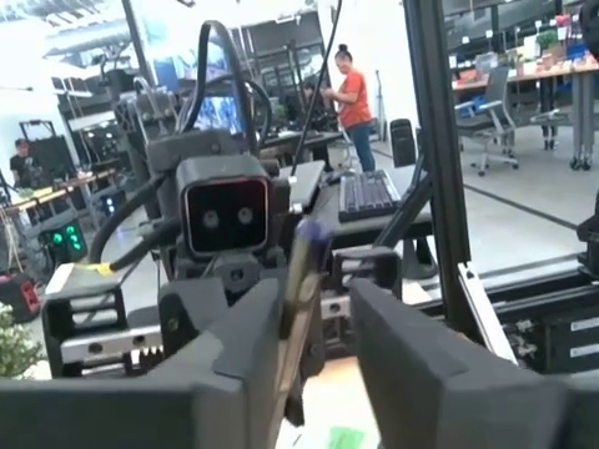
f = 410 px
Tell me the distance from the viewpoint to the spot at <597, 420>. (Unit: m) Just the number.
0.037
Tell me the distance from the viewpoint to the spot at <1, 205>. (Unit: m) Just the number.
3.788
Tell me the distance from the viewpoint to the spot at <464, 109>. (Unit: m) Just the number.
4.992
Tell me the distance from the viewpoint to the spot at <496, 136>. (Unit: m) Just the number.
5.157
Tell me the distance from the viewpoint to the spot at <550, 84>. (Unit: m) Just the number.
4.908
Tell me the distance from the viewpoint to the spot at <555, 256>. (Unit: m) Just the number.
2.736
